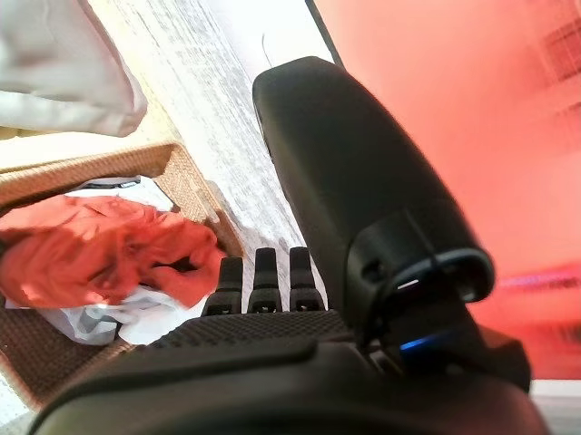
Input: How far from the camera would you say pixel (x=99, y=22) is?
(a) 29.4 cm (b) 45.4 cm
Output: b
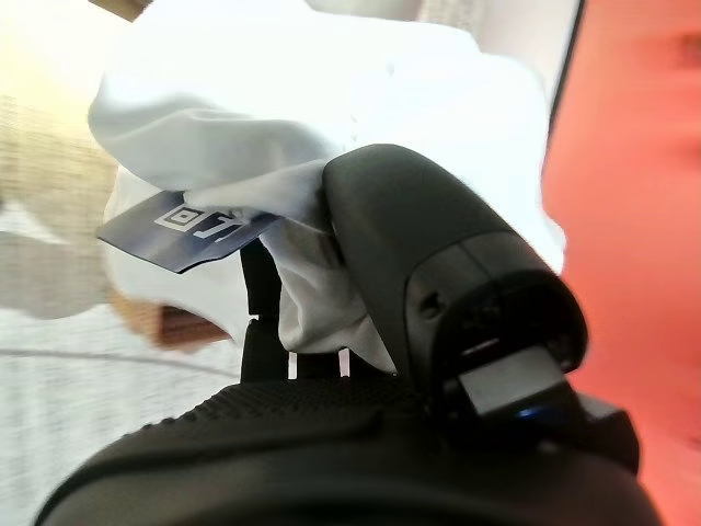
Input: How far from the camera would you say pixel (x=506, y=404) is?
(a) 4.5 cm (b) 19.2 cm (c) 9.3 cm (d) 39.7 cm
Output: a
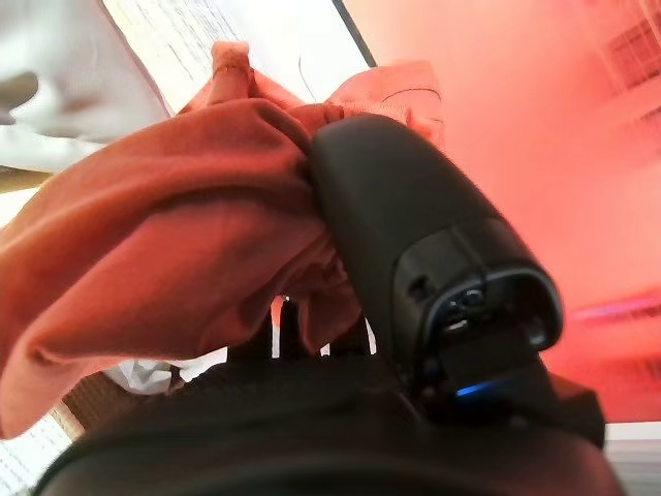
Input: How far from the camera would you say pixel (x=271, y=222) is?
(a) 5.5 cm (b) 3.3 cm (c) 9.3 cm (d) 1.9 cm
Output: c
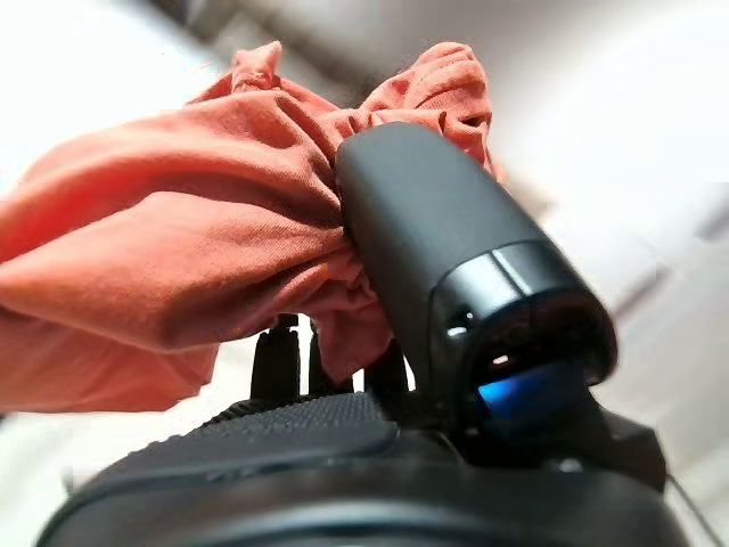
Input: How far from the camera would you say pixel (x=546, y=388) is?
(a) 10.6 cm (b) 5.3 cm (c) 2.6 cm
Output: b
